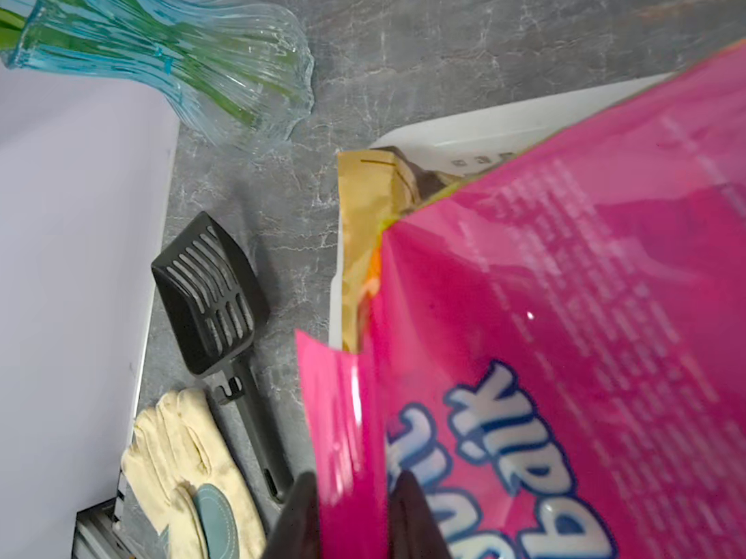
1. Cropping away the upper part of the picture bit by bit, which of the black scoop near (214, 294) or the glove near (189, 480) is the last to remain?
the glove
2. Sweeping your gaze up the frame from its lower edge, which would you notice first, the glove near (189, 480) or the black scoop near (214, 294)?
the glove
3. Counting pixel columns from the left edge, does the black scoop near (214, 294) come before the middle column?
yes
